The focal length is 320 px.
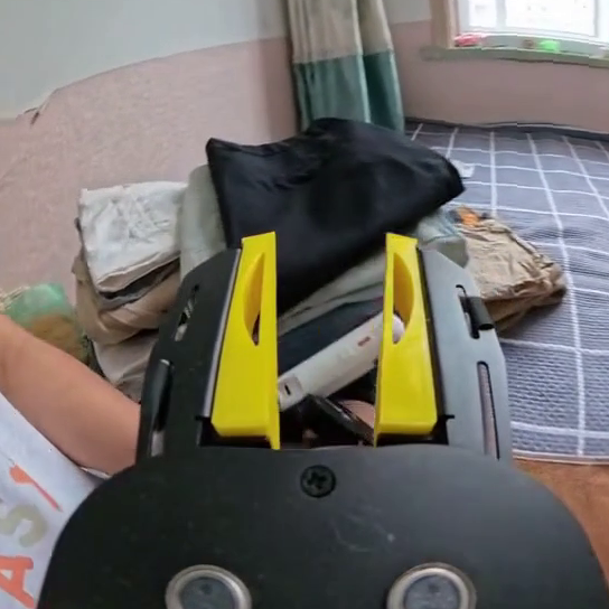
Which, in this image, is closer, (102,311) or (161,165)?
(102,311)

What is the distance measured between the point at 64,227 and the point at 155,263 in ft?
2.288

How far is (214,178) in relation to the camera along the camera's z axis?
1.713 feet

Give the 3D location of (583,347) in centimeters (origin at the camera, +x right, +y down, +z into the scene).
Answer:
(67.4, 14.1, 58.7)

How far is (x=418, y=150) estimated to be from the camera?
471 mm

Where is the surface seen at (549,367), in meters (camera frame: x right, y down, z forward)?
(0.553, 0.172, 0.591)

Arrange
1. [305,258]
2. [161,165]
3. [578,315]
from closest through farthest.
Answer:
[305,258], [578,315], [161,165]

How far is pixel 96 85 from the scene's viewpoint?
79.8 centimetres

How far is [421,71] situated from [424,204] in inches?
70.91

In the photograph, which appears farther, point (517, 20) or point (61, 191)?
point (517, 20)

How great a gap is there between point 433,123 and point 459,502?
223.6 centimetres

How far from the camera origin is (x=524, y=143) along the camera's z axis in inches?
52.94

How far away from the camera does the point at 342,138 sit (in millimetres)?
554

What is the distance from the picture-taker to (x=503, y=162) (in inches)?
49.59

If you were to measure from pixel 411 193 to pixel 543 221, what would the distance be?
87.8 centimetres

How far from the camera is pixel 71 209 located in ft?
2.864

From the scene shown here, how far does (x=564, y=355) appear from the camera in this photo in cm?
59.4

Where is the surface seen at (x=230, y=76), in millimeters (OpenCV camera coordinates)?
(-418, -1134, 1320)

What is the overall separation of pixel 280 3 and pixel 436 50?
1.038 meters

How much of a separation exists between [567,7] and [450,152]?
1587 millimetres

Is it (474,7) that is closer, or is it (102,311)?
(102,311)

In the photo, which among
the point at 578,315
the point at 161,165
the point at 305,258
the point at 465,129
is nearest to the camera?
the point at 305,258

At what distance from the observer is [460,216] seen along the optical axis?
88.9cm
